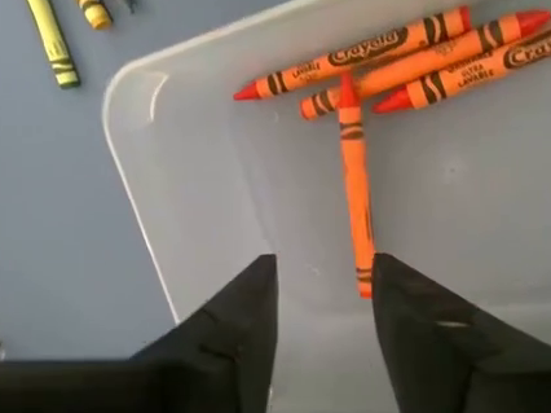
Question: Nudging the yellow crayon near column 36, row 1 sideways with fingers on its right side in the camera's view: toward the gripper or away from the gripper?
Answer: away from the gripper

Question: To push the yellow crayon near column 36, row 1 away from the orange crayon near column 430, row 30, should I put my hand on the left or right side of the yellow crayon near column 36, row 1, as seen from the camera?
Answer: right

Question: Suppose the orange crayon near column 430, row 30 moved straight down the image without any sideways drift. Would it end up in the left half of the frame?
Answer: no

